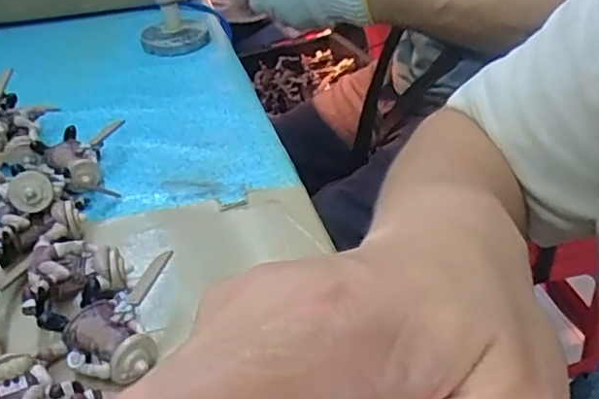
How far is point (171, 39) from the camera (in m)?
0.69
